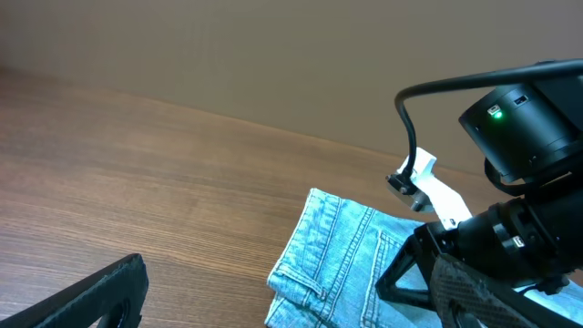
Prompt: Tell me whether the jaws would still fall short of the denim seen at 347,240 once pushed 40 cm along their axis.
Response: No

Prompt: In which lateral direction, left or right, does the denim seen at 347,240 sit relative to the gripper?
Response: Right

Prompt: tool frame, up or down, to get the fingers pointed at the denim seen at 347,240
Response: Down

